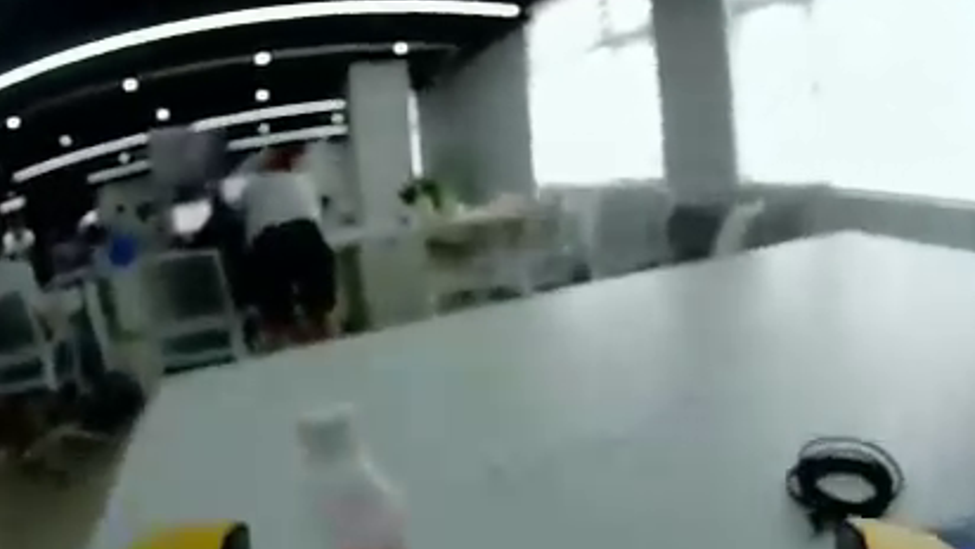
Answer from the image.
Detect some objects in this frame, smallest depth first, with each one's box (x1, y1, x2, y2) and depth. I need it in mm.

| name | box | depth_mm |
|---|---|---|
| black cable coil | [786, 438, 904, 532] | 409 |
| white chair | [712, 201, 764, 258] | 1507 |
| white chair | [133, 251, 246, 372] | 1923 |

